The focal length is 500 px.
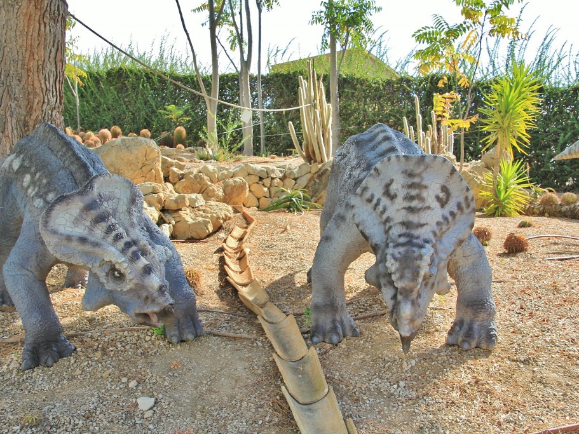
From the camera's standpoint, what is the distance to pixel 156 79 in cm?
1378

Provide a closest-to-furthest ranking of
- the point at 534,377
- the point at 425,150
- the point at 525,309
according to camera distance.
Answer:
the point at 534,377 < the point at 525,309 < the point at 425,150

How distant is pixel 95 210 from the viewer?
2.50m

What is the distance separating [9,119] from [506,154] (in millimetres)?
8162

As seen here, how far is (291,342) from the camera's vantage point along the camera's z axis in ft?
10.3

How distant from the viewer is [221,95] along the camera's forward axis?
13.9 m

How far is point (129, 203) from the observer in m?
2.65

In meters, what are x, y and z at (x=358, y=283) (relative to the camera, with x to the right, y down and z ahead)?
(0.61, 0.58, 4.40)

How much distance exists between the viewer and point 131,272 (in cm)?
245

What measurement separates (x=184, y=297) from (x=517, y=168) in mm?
7654

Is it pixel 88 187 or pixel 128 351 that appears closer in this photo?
pixel 88 187

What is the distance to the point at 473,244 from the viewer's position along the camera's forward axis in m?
2.95

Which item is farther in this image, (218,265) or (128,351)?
(218,265)

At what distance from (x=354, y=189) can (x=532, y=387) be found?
1472 millimetres

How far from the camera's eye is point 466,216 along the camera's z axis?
8.48ft

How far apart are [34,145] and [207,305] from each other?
1.65m

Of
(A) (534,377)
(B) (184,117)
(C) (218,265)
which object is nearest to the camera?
(A) (534,377)

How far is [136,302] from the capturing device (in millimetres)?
2502

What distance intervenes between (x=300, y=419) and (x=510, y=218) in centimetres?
680

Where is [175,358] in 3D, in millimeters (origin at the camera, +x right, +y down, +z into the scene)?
(-686, 850, 3028)

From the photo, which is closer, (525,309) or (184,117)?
(525,309)

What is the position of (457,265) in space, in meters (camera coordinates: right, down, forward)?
(0.99, 0.29, 2.95)

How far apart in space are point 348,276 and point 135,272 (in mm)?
2568
